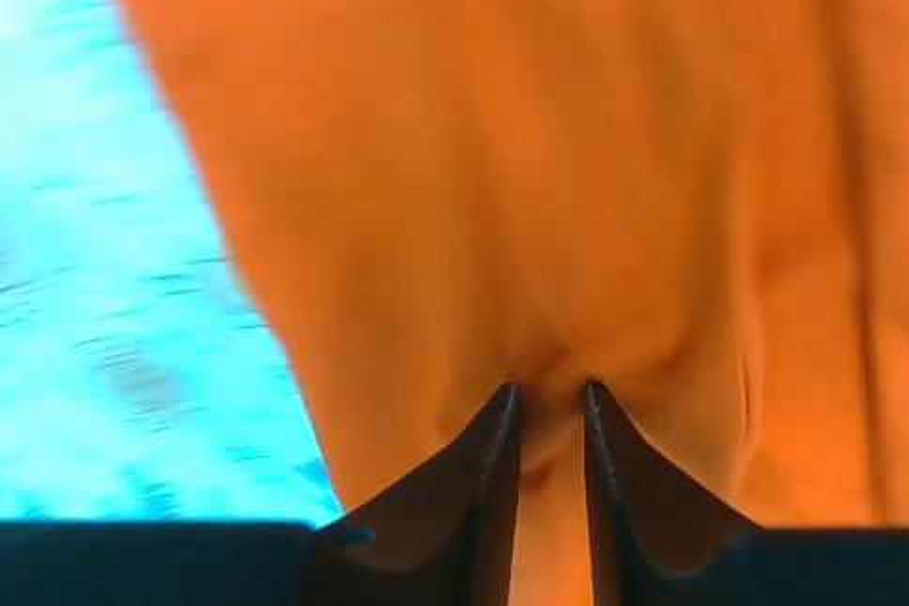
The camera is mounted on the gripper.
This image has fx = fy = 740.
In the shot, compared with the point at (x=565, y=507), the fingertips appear higher.
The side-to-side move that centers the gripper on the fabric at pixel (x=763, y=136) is 3.6 cm right.
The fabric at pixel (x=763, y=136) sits 12.5 cm from the camera.
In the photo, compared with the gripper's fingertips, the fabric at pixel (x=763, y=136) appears higher.
